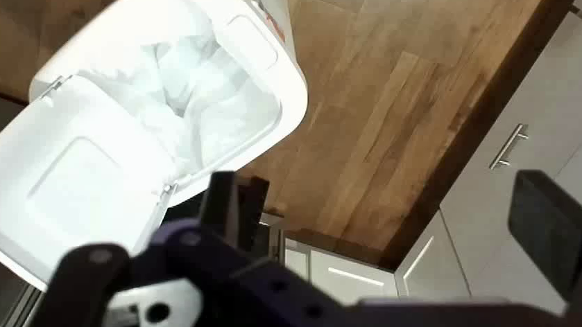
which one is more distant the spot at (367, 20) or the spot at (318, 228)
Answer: The spot at (318, 228).
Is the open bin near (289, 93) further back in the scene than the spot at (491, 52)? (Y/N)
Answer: N.
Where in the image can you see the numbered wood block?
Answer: Not found.
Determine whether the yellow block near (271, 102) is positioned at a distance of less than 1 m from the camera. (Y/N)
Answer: Can't see any yellow block.
